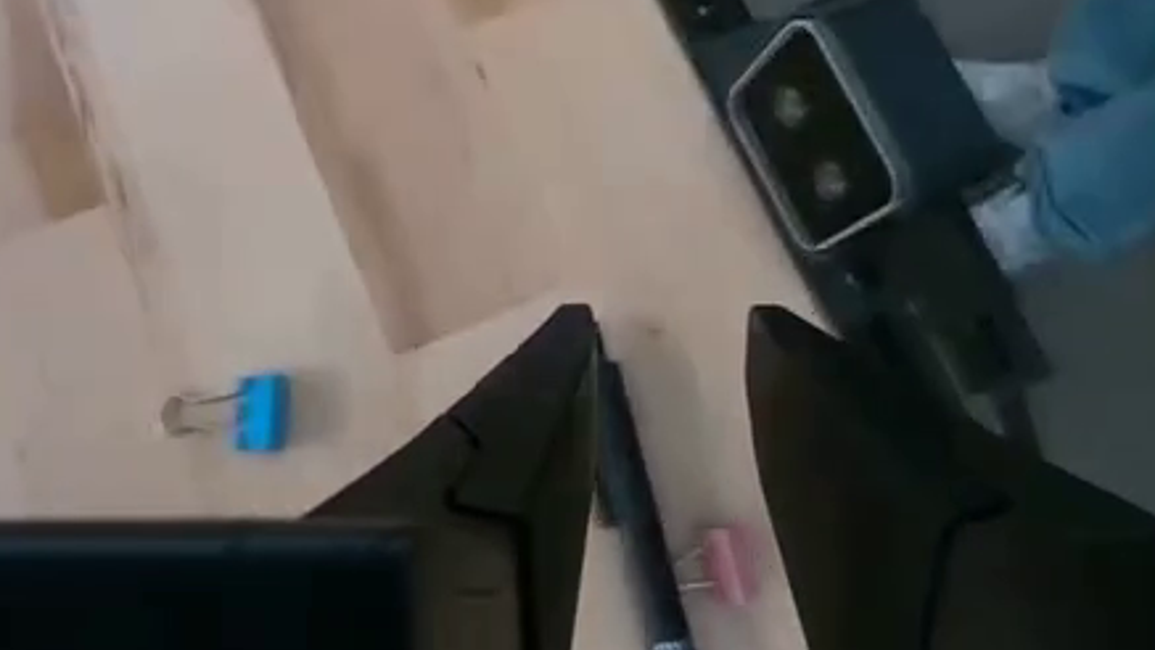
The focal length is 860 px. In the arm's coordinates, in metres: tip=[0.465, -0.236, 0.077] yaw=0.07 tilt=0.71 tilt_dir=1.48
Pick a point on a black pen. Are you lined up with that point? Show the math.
Black pen: at (622, 476)
Spot straight below the gripper: (602, 420)
Offset right in the image ≈ 0.004 m
Offset up in the image ≈ -0.012 m
Image right, in the arm's axes = (cos(yaw), sin(yaw)) = (cos(0.07), sin(0.07)) = (0.998, 0.070)
Image up, in the arm's axes = (-sin(yaw), cos(yaw)) = (-0.070, 0.998)
Move = offset right * image right + offset up * image up = 0.004 * (0.998, 0.070) + (-0.012) * (-0.070, 0.998) = (0.005, -0.012) m
Target = tip + move = (0.465, -0.236) + (0.005, -0.012) = (0.470, -0.248) m
Length of the move = sqrt(0.005^2 + (-0.012)^2) = 0.013 m
Lined up (within 0.02 m)? 0.013 < 0.02, so yes
